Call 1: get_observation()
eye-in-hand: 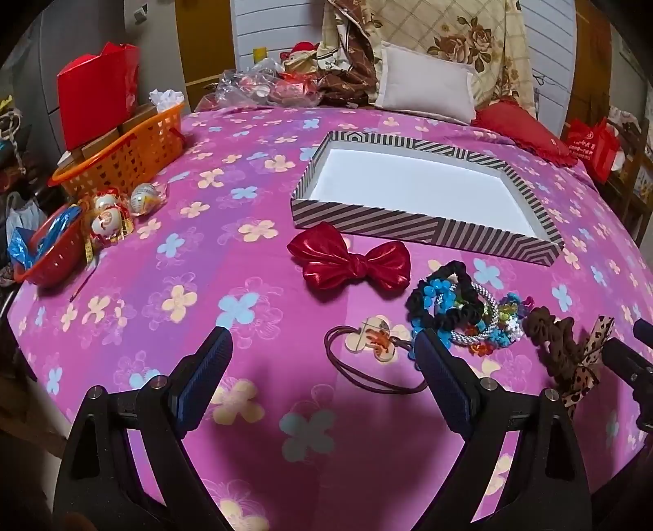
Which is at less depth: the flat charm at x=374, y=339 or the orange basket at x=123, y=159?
The flat charm
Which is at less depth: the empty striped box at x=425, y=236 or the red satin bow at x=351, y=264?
The red satin bow
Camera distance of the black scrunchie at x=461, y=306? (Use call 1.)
177 millimeters
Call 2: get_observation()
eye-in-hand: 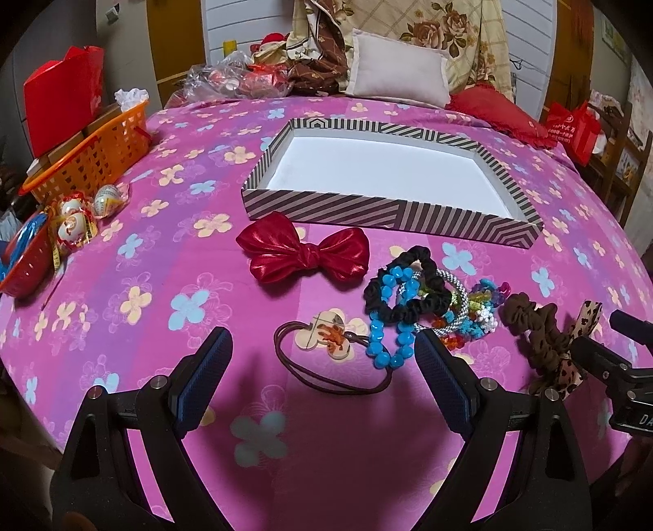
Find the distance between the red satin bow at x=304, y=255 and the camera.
190 millimeters
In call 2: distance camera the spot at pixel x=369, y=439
123 millimeters
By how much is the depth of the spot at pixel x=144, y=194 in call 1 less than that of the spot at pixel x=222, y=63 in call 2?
402 millimeters
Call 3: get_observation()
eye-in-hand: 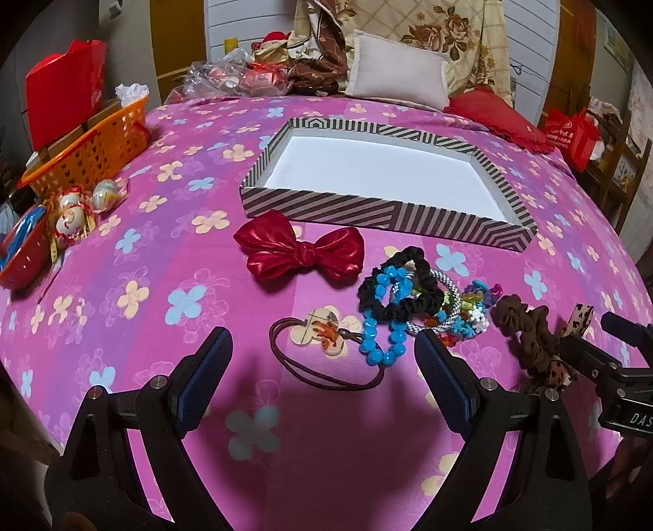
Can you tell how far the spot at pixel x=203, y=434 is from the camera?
121 millimeters
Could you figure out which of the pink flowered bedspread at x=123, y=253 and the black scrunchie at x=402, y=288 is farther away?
The pink flowered bedspread
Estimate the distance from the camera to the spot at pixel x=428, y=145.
363 millimeters
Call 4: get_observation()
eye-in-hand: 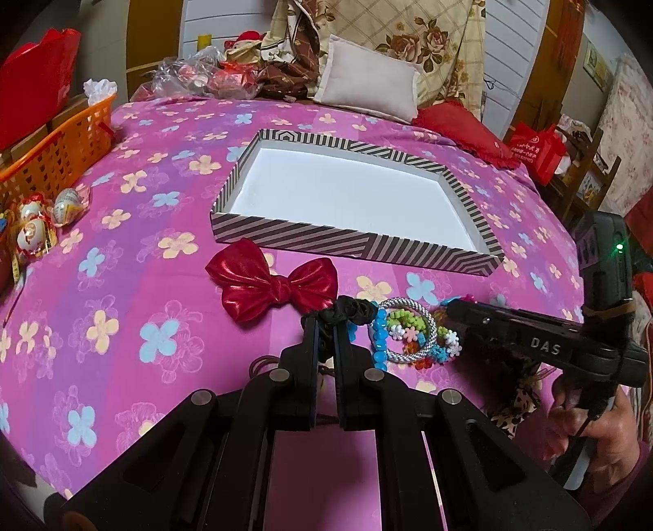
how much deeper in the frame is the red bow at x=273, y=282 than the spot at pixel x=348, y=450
55 millimeters
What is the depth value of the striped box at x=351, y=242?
228 millimeters
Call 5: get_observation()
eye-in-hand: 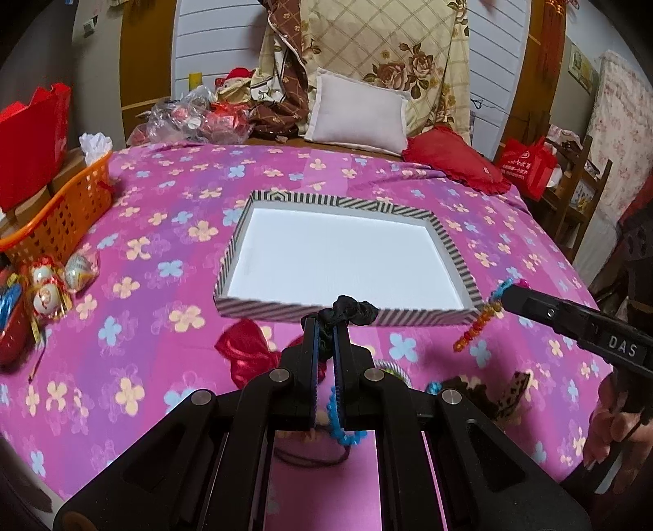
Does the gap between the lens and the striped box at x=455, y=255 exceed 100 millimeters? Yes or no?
Yes
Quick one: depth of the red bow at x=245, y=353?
217 millimeters
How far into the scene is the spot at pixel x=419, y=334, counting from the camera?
281 millimeters
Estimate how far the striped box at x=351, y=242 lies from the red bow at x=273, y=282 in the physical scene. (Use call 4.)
81 millimeters
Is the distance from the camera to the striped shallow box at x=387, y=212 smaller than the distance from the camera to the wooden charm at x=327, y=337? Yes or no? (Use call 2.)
No
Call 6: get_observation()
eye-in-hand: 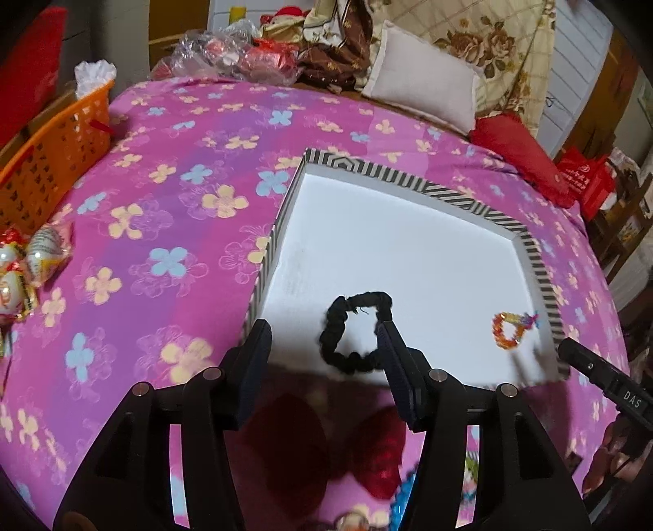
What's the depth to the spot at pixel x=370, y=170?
267 millimeters
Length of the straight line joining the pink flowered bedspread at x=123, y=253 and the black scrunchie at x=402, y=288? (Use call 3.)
285 millimeters
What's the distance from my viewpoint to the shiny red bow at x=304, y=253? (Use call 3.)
193 millimeters
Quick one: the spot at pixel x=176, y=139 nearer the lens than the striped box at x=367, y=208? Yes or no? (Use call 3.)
No
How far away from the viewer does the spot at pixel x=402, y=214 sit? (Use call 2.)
217 millimeters
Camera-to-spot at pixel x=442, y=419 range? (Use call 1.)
135 millimeters
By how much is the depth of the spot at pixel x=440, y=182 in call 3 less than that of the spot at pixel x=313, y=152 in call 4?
67 millimeters
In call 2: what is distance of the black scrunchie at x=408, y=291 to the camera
175 millimeters
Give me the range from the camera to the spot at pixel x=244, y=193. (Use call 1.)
321 millimeters
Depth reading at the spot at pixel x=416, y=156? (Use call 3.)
356 millimeters
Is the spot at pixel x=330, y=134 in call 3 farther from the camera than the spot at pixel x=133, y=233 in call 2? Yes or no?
Yes
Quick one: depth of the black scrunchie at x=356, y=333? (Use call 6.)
186 millimeters
